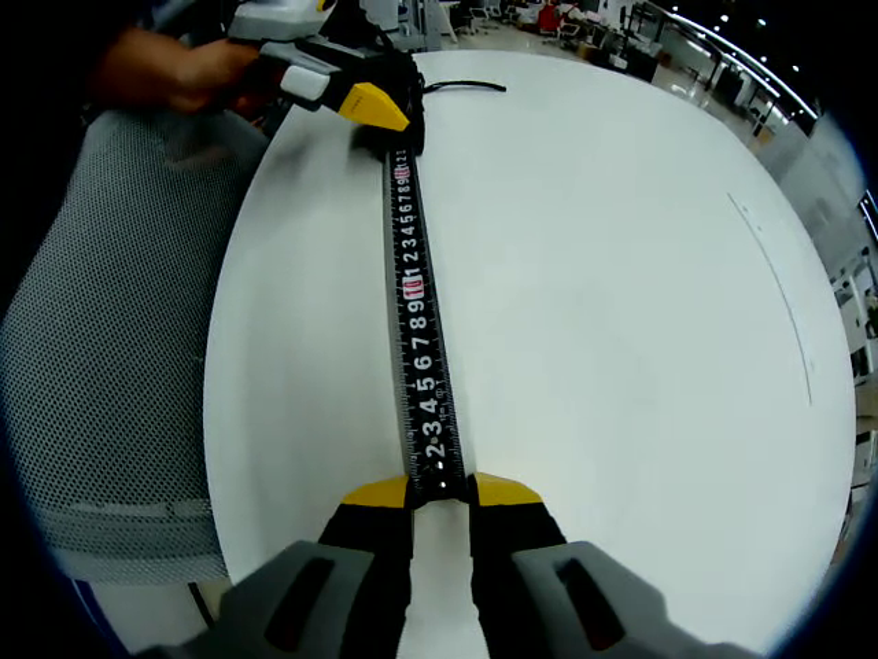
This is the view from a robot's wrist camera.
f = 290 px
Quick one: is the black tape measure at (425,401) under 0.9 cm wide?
No
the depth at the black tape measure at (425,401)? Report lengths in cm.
12.5 cm
